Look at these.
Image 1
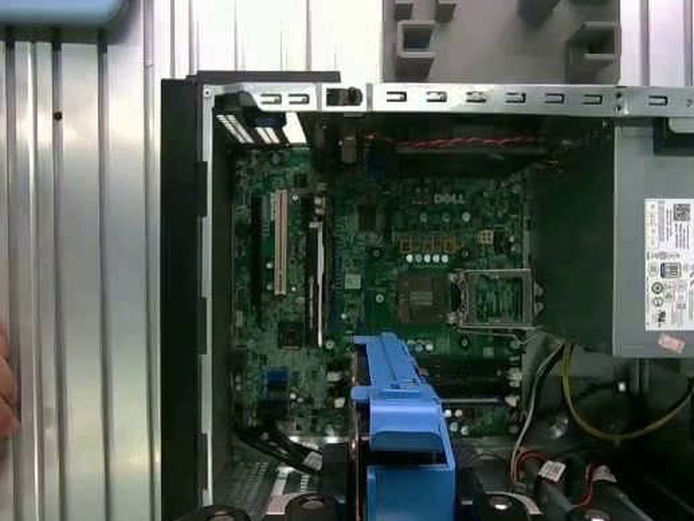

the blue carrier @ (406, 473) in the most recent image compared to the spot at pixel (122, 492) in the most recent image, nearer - the blue carrier @ (406, 473) in the most recent image
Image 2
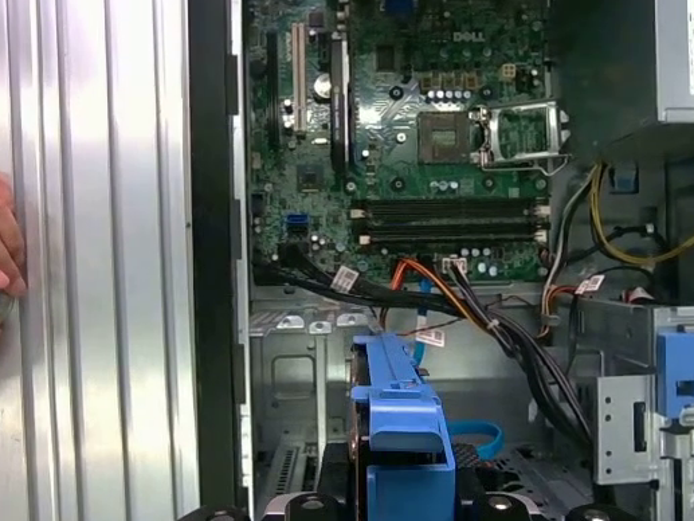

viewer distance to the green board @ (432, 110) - 43.4 cm
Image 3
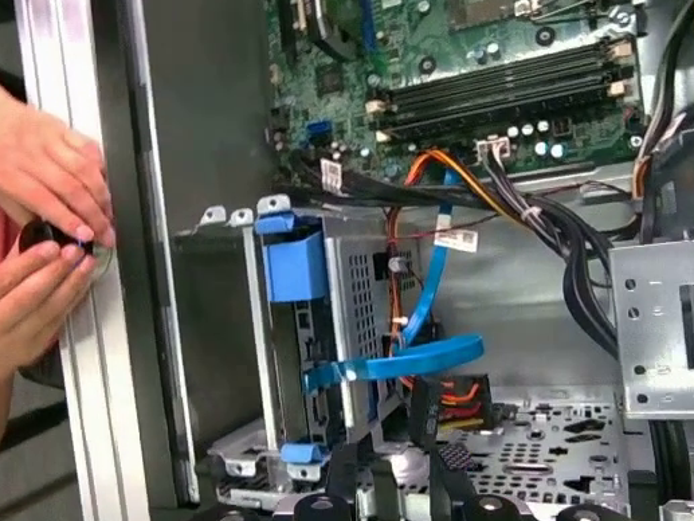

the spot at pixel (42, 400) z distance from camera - 104.6 cm
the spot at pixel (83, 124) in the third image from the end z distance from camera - 47.1 cm
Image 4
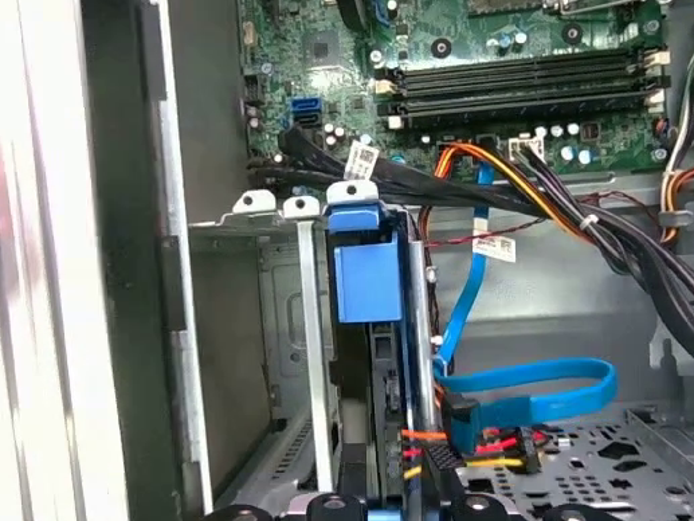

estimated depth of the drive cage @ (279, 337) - 34.6 cm
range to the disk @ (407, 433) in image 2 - 12.7 cm
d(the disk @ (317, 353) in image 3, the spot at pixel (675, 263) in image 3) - 15.0 cm
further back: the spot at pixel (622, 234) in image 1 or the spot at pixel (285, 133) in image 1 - the spot at pixel (285, 133) in image 1
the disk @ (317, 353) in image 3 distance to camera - 24.8 cm
